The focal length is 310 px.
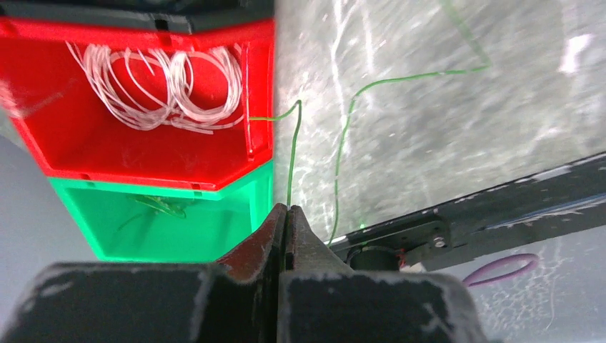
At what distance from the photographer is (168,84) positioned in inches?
10.21

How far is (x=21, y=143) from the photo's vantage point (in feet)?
1.09

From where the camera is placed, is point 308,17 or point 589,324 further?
point 589,324

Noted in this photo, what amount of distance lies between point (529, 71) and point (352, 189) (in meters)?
0.19

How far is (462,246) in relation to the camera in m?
0.40

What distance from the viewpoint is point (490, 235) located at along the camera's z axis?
1.254 feet

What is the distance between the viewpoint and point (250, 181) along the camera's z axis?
10.89 inches

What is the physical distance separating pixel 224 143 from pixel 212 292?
0.849 ft

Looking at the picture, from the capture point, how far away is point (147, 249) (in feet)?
1.08

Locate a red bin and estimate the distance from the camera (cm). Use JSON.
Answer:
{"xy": [143, 150], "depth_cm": 26.6}

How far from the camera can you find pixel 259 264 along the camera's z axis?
79mm

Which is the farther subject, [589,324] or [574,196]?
[589,324]

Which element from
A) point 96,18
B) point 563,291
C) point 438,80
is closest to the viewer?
point 96,18

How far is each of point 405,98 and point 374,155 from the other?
6.7 cm

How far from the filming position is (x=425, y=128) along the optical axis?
29.3 centimetres

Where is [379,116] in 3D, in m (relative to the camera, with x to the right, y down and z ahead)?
(0.072, -0.053, 0.288)

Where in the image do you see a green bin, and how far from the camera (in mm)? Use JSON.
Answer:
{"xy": [214, 229], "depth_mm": 355}

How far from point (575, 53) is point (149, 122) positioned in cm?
36.4

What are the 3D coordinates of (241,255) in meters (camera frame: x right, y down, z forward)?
(-0.017, 0.023, 0.086)
